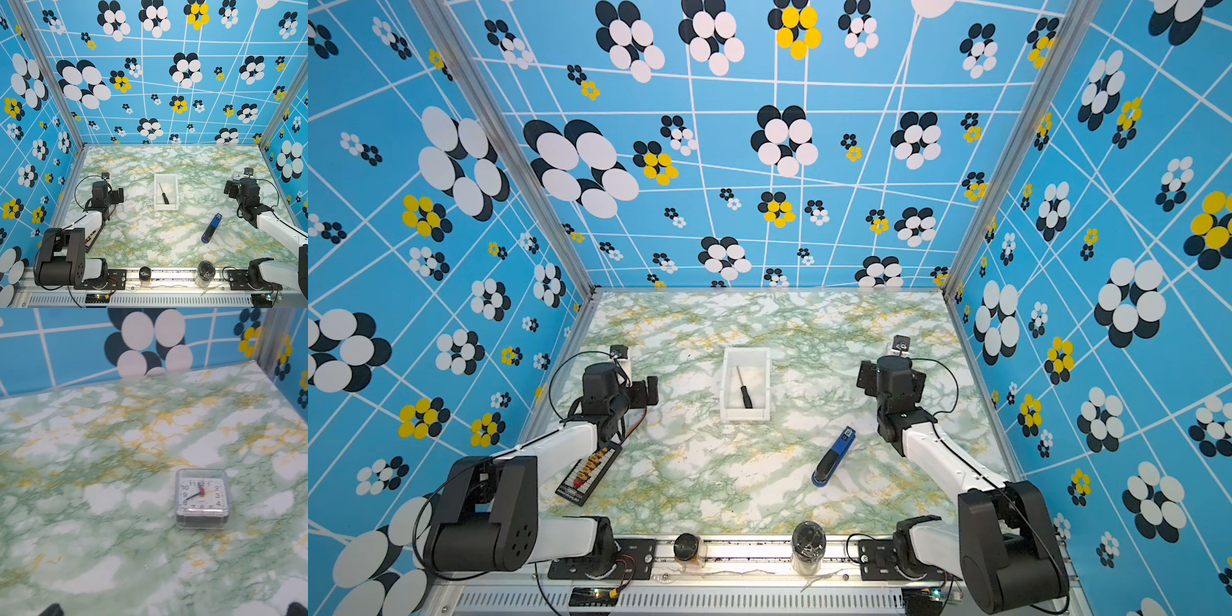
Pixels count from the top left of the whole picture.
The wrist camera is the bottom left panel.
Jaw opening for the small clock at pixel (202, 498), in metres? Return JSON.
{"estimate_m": 0.056}
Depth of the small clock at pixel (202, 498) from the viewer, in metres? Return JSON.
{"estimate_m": 0.239}
